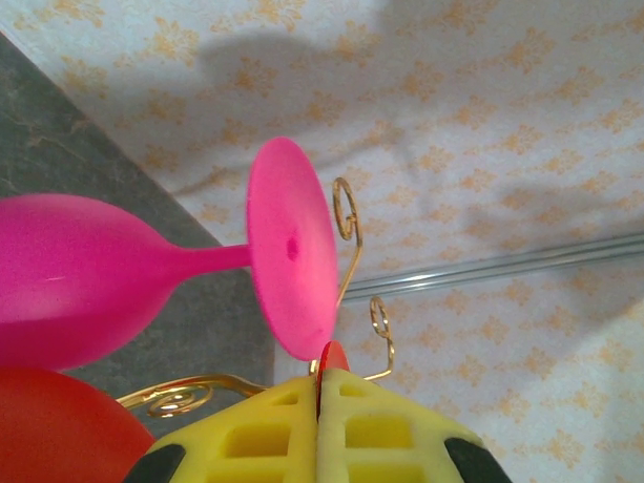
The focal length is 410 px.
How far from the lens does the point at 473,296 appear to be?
33.98 inches

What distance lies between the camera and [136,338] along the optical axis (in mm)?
530

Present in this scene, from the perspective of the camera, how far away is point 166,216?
0.639 metres

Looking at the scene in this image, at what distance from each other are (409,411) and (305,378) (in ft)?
0.079

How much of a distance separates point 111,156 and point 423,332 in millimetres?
658

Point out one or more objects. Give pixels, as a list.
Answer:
- pink glass (63, 276)

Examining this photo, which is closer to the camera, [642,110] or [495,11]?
[495,11]

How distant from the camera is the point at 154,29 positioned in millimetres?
435

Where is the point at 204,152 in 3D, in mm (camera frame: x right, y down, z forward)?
(-168, -127, 589)

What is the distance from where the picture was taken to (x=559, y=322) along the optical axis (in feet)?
2.570

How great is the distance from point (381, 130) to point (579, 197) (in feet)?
1.268

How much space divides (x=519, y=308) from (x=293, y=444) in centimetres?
86.2

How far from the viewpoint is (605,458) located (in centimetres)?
66.2

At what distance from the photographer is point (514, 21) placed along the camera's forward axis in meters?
0.437

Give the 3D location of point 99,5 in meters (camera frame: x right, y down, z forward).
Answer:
(-0.225, -0.238, 0.412)

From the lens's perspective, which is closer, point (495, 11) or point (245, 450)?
point (245, 450)

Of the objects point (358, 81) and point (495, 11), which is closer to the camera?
point (495, 11)

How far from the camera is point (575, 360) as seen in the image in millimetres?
744
